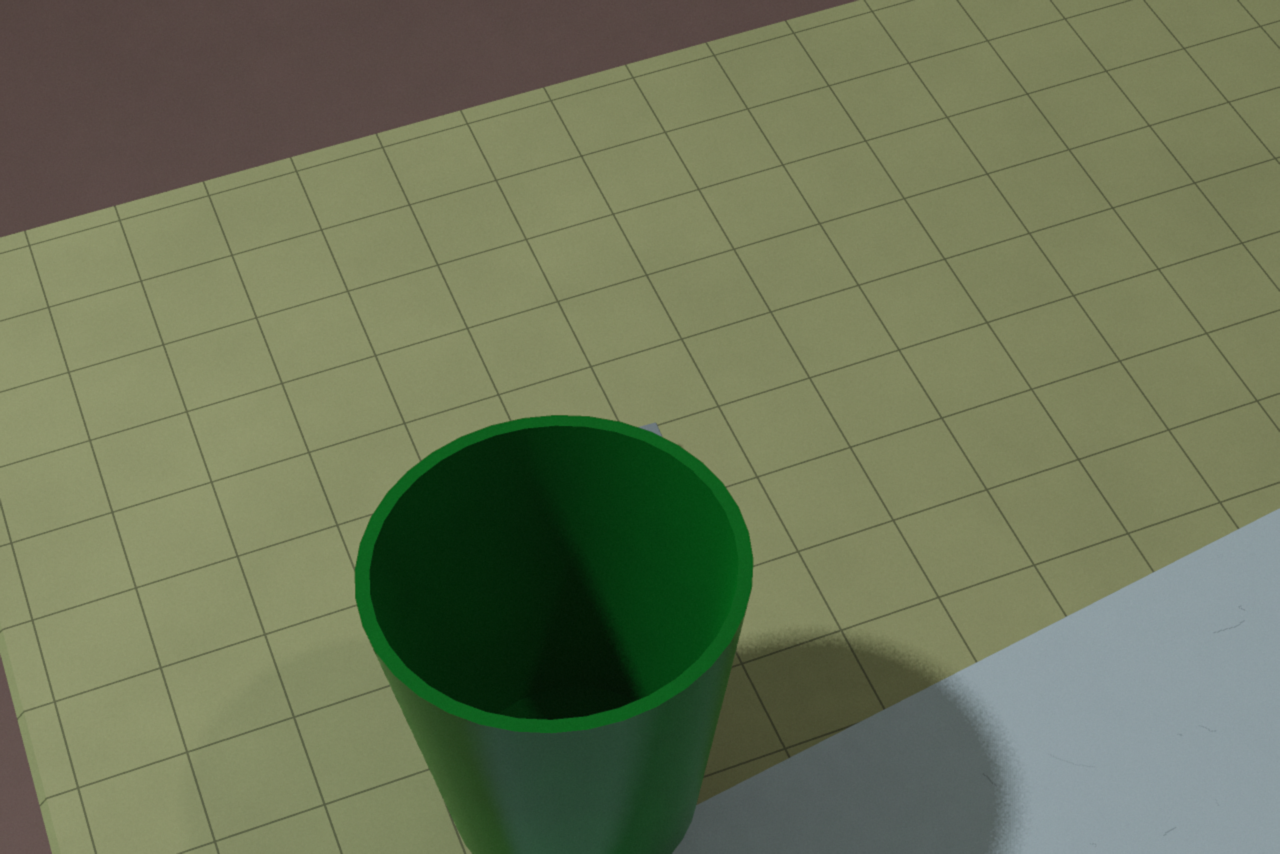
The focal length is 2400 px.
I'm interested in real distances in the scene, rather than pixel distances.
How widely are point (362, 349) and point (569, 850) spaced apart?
0.180m

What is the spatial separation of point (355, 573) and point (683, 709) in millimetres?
71

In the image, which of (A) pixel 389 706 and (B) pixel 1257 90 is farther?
(B) pixel 1257 90

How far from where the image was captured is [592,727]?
452mm

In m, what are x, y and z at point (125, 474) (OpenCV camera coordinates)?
(-0.130, 0.012, 0.606)

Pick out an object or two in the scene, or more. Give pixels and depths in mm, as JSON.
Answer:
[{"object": "cup", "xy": [559, 626], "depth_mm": 540}]

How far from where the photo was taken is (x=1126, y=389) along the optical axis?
24.19 inches

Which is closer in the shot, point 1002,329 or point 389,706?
point 389,706

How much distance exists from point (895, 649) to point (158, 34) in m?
1.428

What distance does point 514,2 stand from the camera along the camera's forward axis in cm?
188.8

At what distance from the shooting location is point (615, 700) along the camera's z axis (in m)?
0.550

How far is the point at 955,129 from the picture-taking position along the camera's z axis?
0.680 metres

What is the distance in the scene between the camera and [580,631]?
0.541 metres

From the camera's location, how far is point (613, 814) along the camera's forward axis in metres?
0.488

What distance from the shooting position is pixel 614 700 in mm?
550

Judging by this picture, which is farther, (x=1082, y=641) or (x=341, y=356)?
(x=341, y=356)

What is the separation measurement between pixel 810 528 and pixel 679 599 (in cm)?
7.9

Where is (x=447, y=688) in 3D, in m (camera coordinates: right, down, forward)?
(-0.042, 0.057, 0.526)
